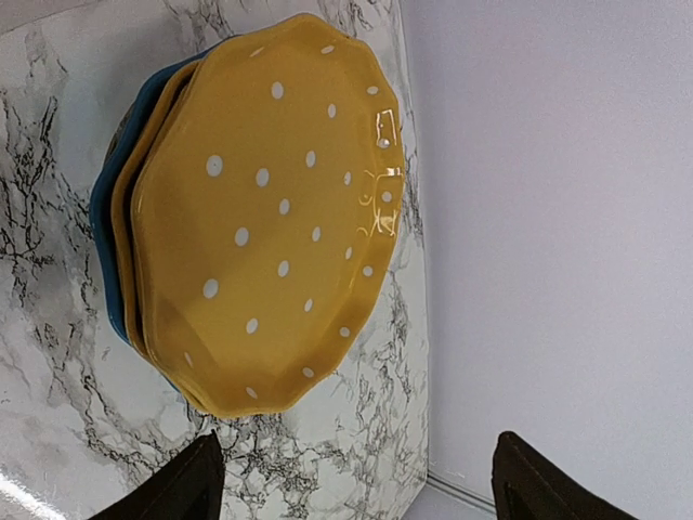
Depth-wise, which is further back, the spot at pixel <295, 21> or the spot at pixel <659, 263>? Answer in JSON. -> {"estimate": "spot at pixel <659, 263>"}
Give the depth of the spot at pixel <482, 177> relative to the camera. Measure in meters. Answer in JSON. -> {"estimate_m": 0.389}
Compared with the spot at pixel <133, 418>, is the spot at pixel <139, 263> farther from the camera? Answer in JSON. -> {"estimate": false}
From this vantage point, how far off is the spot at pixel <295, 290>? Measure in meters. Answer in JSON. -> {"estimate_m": 0.193}
